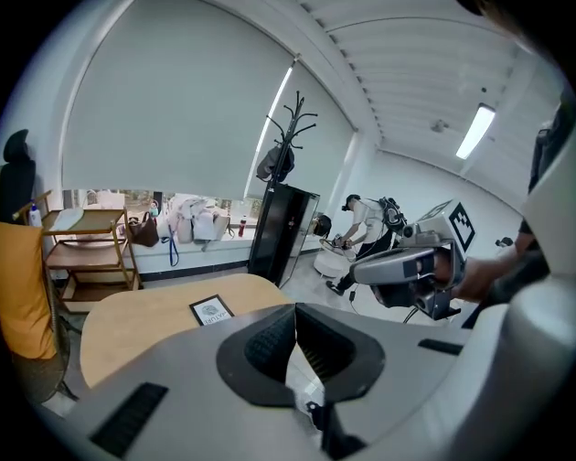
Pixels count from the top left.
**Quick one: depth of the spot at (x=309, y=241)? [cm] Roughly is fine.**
Approximately 236 cm

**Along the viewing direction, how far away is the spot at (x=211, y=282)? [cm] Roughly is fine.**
Approximately 69 cm

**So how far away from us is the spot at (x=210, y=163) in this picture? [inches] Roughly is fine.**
Approximately 43 in

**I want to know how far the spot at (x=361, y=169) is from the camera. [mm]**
Approximately 2479 mm

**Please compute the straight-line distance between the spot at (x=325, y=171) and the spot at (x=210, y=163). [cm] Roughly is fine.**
Approximately 168 cm

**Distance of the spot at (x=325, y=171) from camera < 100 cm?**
No

